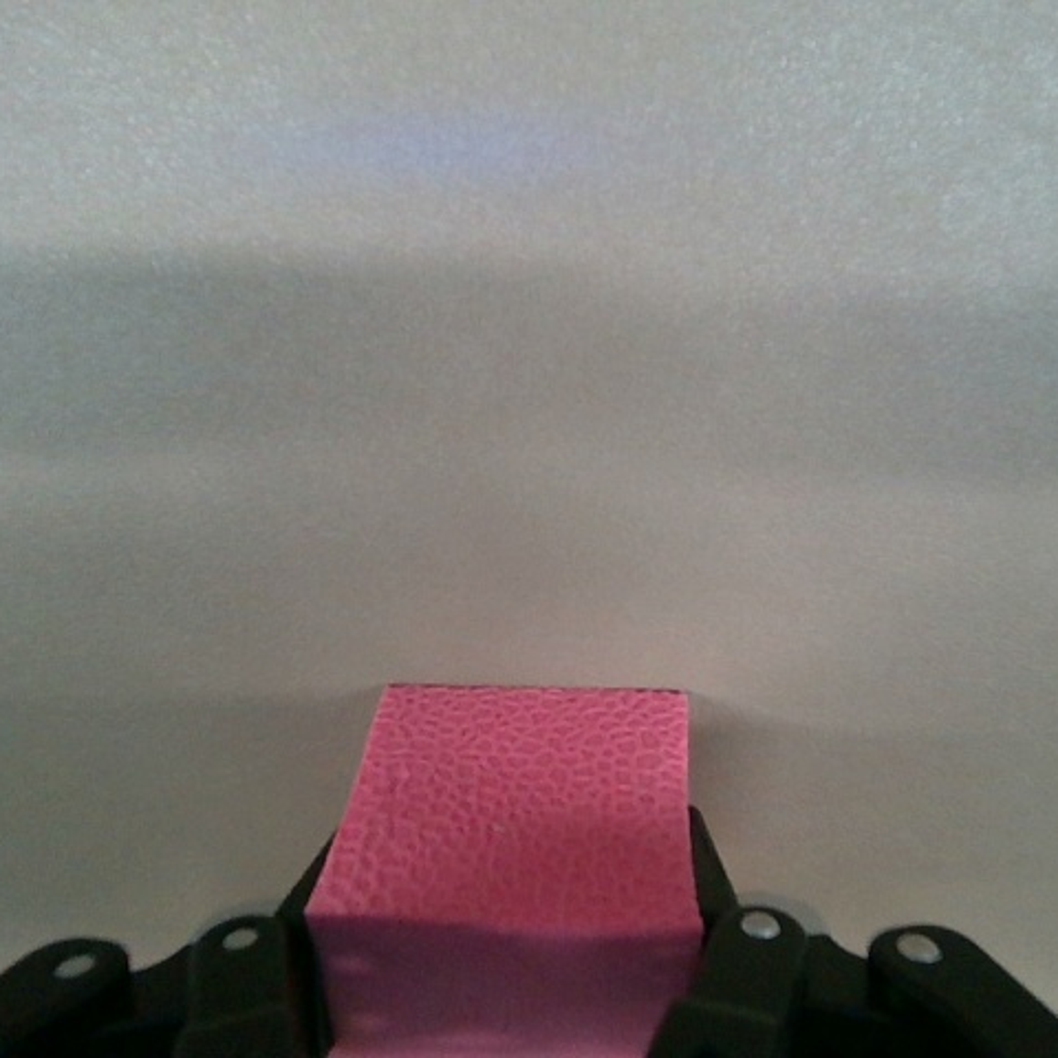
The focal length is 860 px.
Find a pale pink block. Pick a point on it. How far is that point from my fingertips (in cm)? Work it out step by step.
Where the fingertips would meet: pixel (524, 843), depth ≈ 16.4 cm
Pale pink block: pixel (503, 904), depth ≈ 11.3 cm
Ahead = object depth - fingertip depth = 11.3 - 16.4 = -5.1 cm
Right of the fingertips ≈ 0.1 cm
Down from the fingertips ≈ -1.0 cm
Straight-line distance = √(ahead² + right² + down²) = √((-5.1)² + 0.1² + (-1.0)²) = 5.2 cm
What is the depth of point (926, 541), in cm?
15.3
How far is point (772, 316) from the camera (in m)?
0.140
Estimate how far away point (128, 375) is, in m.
0.146
